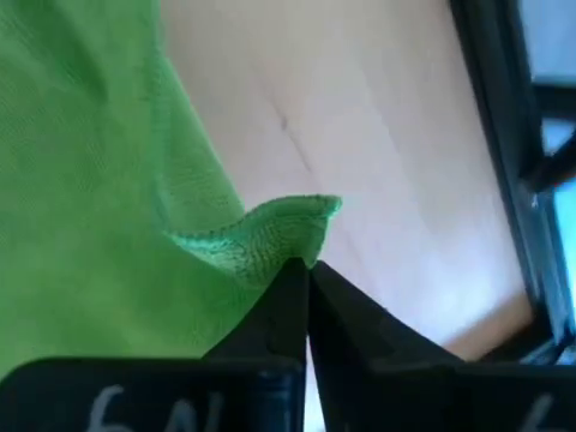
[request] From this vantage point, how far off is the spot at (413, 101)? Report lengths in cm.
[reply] I'd estimate 21 centimeters.
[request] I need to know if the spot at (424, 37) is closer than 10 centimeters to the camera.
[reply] no
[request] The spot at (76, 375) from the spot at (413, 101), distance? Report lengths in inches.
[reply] Roughly 8 inches in a straight line.
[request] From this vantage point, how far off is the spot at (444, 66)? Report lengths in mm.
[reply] Looks like 208 millimeters.
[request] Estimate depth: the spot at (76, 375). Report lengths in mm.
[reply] About 33 millimeters.
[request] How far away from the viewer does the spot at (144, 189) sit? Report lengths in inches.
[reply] Estimated at 6 inches.
